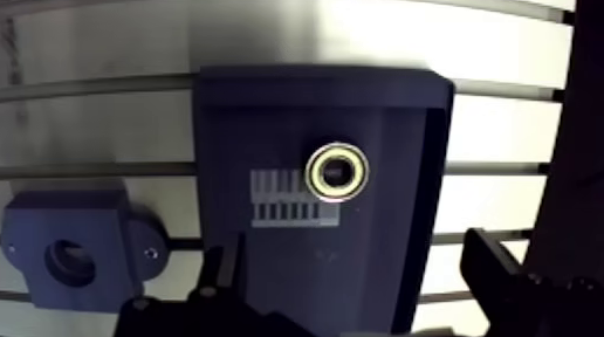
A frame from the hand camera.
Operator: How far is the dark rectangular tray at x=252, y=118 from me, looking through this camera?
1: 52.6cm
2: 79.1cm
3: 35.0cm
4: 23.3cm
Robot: 4: 23.3cm
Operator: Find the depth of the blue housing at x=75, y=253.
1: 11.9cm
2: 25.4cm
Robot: 2: 25.4cm
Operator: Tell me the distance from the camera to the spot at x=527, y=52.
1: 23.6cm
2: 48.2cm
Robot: 1: 23.6cm
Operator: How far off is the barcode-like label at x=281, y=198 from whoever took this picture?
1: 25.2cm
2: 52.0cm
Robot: 1: 25.2cm
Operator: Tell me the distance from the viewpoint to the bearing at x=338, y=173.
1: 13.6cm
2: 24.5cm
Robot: 2: 24.5cm
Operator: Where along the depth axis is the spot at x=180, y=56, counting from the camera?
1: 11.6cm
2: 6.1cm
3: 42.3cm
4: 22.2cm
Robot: 4: 22.2cm
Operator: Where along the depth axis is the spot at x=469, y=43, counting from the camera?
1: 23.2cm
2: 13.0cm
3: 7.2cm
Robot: 1: 23.2cm
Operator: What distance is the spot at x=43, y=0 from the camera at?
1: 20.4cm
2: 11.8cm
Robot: 1: 20.4cm
